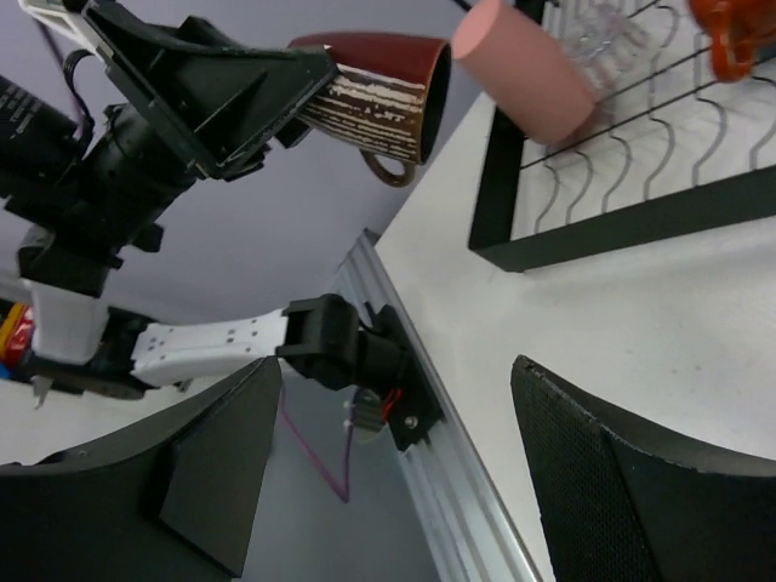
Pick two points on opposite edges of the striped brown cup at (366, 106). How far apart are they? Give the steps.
True size ≈ 6.7 cm
Edges: (312, 100), (442, 115)
Apparent size = √((442 - 312)² + (115 - 100)²) = 131 px
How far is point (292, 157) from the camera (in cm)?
68.3
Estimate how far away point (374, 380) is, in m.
0.527
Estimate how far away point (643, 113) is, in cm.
41.5
